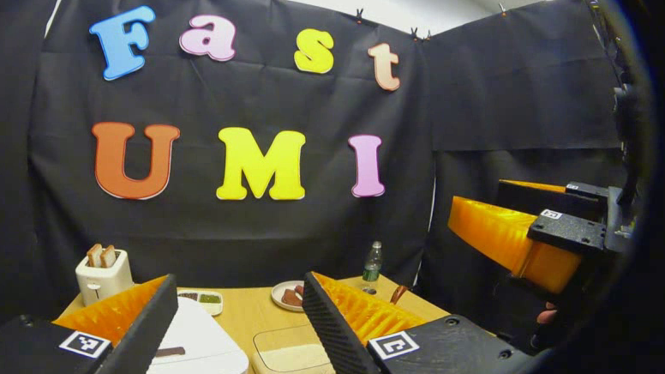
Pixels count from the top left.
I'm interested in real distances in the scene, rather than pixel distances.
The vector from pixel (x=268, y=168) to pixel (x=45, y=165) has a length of 0.828m.
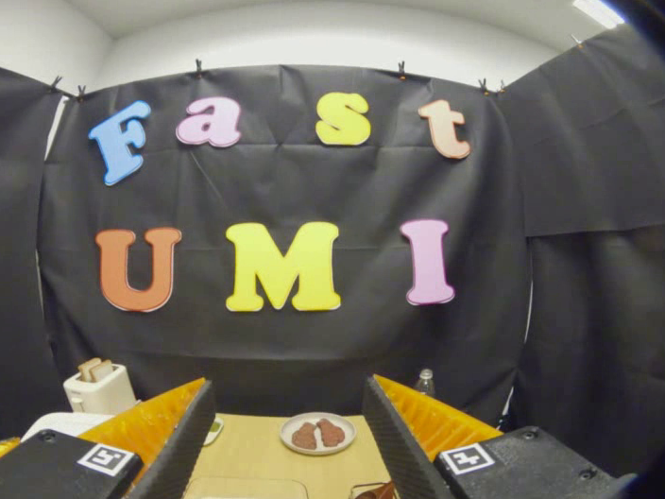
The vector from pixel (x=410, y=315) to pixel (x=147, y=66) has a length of 1.805m.
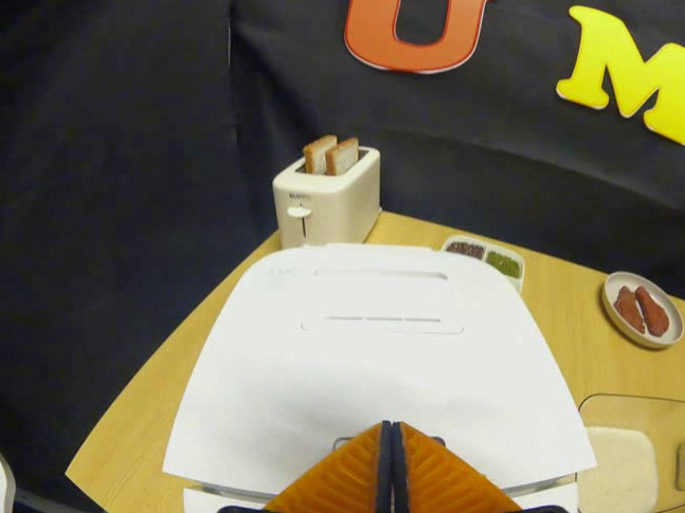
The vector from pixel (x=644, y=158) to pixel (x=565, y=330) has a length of 0.460m.
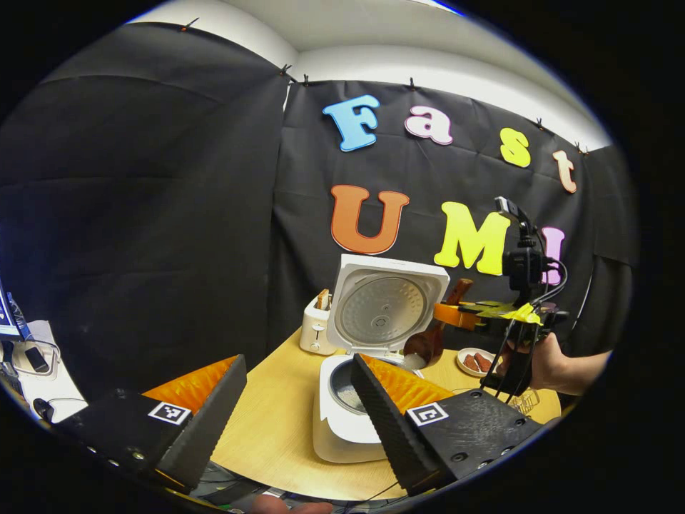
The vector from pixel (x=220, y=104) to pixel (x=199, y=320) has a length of 0.899m.
